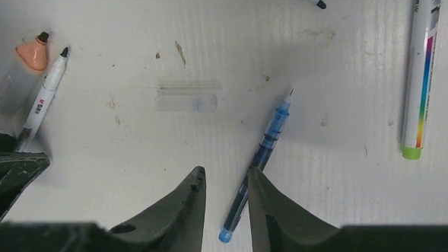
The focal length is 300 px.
(1) Claim one: the white pen at (47, 93) sits left of the blue pen at (271, 136). Claim two: the white pen at (47, 93) sits right of the blue pen at (271, 136). Which claim is true, the second claim or the first claim?
Solution: The first claim.
(2) To come at the white pen at (47, 93) from its side facing away from the gripper, should you approach it from its right or left, in the camera's view?
Solution: Left.
